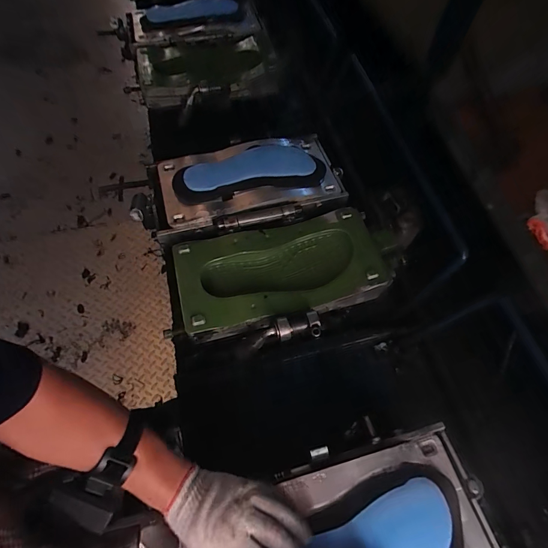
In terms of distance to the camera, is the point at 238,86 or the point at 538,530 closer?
the point at 238,86

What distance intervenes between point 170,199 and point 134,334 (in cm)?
93.4

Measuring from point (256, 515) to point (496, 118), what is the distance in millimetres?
788

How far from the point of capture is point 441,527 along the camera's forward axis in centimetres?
39.3

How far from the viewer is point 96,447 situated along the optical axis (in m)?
0.365

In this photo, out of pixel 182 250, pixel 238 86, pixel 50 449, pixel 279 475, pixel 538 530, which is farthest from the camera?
pixel 538 530

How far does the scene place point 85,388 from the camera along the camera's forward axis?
0.364 metres

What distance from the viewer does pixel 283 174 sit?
64.9 cm

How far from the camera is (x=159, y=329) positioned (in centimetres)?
141.5

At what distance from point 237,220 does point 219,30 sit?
0.548 metres

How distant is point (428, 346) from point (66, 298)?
1.484m

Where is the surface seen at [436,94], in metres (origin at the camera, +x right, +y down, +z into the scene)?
(0.530, -0.587, 1.115)

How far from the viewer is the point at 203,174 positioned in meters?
0.638

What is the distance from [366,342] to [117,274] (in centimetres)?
124.0

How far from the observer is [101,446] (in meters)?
0.367

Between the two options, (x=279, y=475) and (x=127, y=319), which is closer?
(x=279, y=475)

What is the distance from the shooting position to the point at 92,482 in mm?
366

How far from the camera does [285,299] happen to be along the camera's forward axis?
55.8 centimetres

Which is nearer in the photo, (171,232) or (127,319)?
(171,232)

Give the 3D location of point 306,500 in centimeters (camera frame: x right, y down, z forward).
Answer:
(4.0, 27.6, 41.6)

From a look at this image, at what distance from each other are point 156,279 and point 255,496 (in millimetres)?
1249

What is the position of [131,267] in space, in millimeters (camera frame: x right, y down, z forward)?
(-653, -32, 1557)

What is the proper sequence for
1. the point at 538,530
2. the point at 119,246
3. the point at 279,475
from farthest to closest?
the point at 119,246, the point at 538,530, the point at 279,475
